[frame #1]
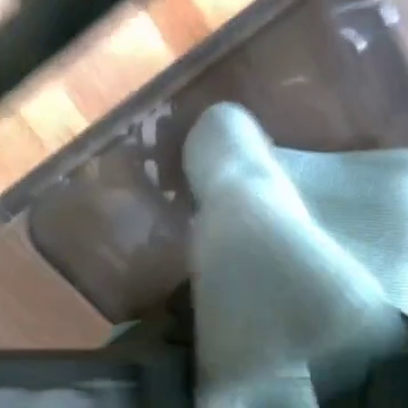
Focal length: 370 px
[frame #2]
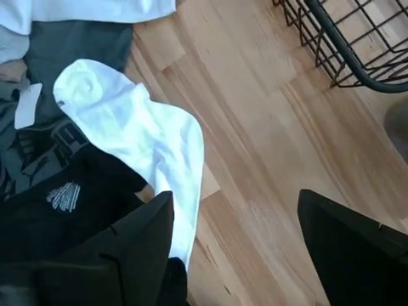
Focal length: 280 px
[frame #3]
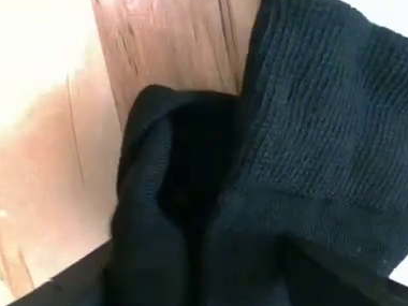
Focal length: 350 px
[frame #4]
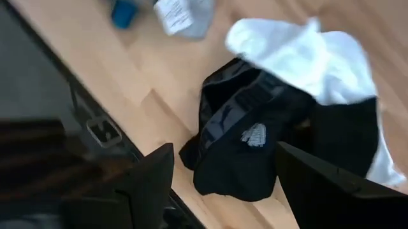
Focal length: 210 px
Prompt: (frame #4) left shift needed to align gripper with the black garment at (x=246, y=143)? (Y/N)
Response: N

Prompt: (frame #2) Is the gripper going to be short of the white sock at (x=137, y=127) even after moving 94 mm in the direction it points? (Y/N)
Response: Y

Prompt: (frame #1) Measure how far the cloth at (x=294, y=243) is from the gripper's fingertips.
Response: 22 mm

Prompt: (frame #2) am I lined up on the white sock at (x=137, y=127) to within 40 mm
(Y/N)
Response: N

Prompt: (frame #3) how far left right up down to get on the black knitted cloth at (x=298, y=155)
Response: 23 mm right and 31 mm up

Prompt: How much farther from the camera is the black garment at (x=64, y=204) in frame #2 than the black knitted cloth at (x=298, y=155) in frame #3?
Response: 183 mm

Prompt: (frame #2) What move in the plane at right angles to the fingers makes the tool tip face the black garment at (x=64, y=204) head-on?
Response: 162 mm left and 89 mm down

